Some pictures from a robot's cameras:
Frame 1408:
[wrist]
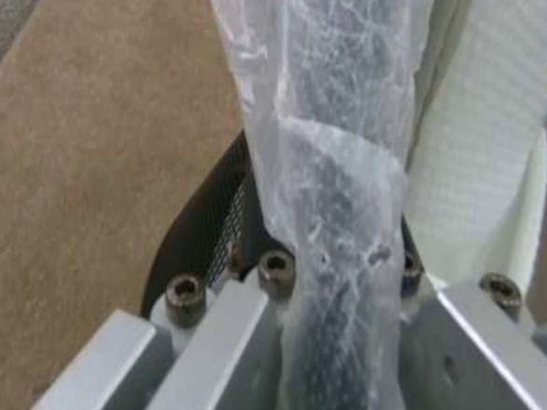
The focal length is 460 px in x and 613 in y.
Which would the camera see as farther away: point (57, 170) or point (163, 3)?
point (163, 3)

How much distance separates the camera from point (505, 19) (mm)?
117

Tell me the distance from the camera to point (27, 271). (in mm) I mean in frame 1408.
391

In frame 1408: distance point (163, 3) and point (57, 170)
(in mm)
227

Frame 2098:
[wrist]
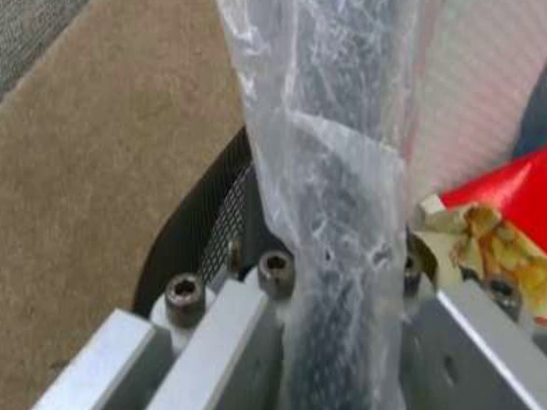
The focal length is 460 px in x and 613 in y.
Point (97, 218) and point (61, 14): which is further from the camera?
point (61, 14)

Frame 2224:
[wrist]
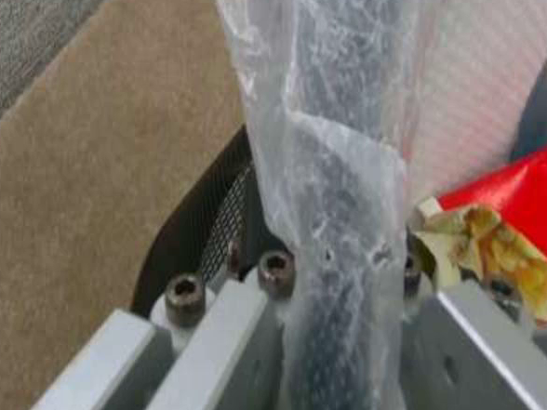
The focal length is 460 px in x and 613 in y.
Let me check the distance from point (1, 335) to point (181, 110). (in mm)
240

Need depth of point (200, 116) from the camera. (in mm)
501

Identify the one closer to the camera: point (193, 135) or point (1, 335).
point (1, 335)

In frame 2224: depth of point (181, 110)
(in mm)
497

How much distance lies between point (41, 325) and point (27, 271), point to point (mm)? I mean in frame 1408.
41

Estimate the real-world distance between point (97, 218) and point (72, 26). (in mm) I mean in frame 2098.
180

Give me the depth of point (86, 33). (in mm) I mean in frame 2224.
496

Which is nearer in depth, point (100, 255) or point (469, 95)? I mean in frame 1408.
point (469, 95)

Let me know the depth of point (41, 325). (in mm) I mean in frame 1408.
376

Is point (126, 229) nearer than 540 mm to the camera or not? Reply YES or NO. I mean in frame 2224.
YES

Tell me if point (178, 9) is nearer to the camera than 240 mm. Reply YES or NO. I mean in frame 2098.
NO

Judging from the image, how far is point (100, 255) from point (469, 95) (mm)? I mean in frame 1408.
363

